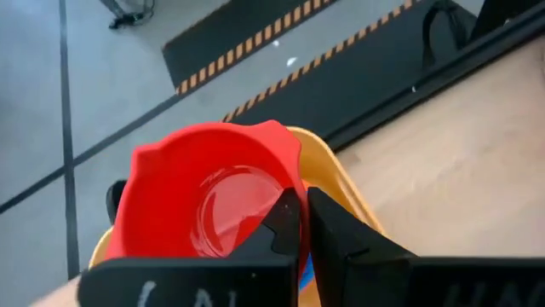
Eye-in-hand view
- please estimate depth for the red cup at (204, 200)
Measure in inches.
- approx. 5.1in
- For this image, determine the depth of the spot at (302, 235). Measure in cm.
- approx. 9.2cm
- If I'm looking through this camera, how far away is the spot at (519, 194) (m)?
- approx. 0.200m
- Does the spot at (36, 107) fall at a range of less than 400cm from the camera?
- yes
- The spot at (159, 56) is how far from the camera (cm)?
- approx. 176.5cm
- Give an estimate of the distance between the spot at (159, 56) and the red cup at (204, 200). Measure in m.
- approx. 1.900m
